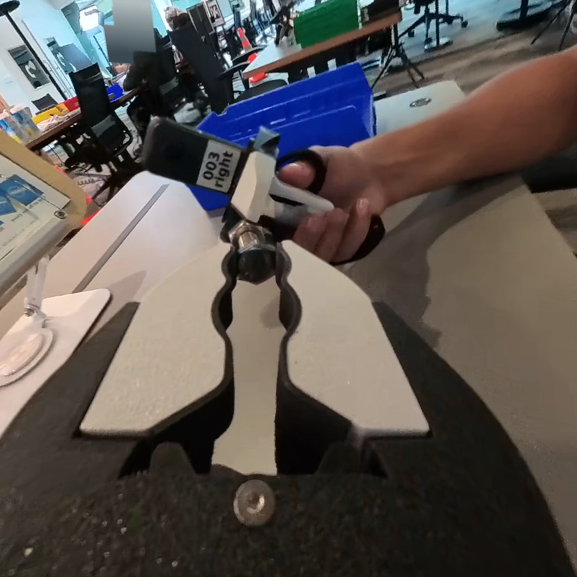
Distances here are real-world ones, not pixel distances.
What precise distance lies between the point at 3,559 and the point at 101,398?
0.03 metres

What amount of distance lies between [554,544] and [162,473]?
60 millimetres

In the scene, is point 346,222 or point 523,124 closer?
point 346,222

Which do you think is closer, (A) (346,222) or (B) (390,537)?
(B) (390,537)

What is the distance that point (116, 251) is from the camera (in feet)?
1.80

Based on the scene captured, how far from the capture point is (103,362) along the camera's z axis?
7.3 centimetres

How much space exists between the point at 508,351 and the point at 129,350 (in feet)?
0.82

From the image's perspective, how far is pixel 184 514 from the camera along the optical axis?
48mm

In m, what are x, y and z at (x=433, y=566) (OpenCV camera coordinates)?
(0.018, 0.035, 0.047)

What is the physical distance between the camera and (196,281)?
101 millimetres

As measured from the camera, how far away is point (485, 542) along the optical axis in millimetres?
50

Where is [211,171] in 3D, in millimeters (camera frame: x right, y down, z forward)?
(-69, -103, 277)

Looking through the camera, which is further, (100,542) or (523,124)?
(523,124)

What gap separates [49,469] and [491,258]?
0.33 m

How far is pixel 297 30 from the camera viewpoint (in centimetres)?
146.7

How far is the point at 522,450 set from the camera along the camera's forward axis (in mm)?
202

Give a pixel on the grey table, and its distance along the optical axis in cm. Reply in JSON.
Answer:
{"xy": [506, 304], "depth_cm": 26.8}

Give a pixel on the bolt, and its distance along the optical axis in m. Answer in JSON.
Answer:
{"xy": [251, 261], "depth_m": 0.128}

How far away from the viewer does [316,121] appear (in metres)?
0.41
